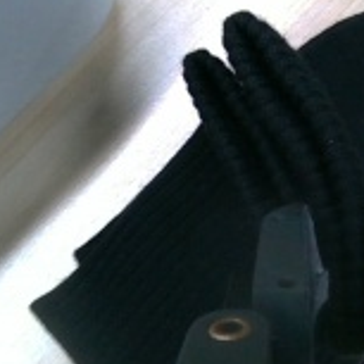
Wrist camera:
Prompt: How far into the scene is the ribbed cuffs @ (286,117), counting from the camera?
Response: ~0.119 metres

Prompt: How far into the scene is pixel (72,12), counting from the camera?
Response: ~0.140 metres

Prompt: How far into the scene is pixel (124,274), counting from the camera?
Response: ~0.152 metres

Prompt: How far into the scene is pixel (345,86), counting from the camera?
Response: ~0.160 metres

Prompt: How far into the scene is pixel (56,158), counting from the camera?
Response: ~0.165 metres

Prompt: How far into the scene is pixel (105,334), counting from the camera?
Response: ~0.150 metres

